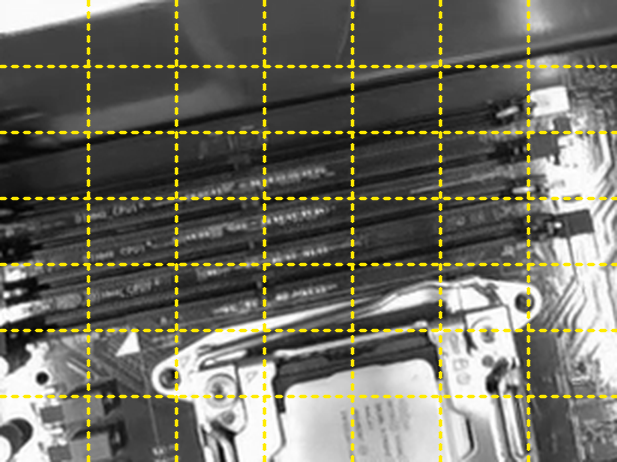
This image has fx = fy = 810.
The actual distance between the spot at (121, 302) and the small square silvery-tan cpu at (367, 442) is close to 7.2cm.
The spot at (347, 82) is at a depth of 19.8cm.
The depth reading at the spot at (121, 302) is 21.1cm.
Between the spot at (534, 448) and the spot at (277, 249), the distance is 8.4cm.
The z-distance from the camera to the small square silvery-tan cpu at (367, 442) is 20.6cm.
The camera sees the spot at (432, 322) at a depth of 20.7cm.
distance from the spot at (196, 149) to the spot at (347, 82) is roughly 4.3cm
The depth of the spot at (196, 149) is 21.0cm.
